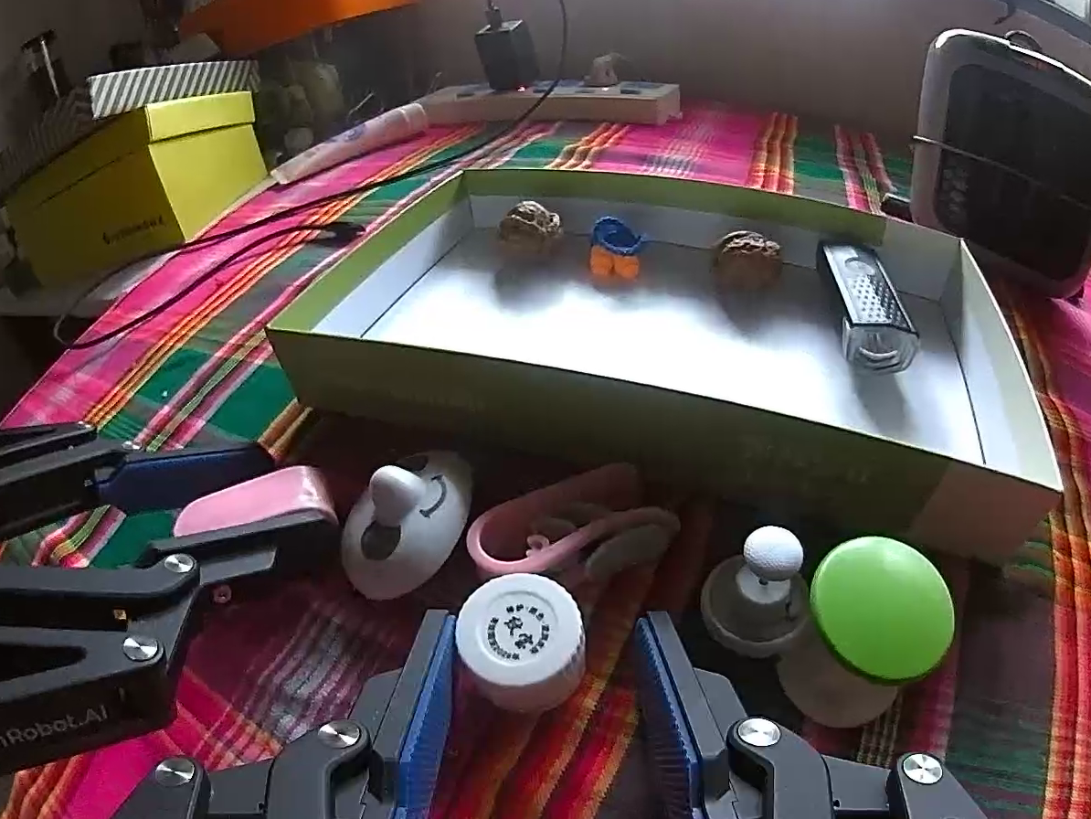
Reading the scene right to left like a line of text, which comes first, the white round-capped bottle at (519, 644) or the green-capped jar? the green-capped jar
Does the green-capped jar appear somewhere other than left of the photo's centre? yes
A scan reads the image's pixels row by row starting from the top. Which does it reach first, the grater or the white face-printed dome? the grater
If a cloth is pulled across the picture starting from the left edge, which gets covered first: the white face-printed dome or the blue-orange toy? the white face-printed dome
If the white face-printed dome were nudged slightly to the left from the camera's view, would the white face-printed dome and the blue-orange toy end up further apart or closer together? further apart
